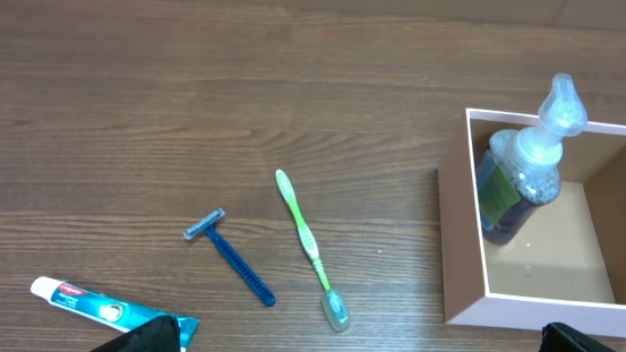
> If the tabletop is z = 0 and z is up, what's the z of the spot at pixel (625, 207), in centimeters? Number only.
5.1
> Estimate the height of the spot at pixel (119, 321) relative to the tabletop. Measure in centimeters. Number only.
1.7
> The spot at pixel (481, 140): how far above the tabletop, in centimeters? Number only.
6.9
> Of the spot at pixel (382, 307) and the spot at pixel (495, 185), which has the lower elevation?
spot at pixel (382, 307)
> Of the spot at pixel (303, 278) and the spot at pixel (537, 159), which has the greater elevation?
spot at pixel (537, 159)
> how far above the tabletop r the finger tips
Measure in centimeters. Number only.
25.7
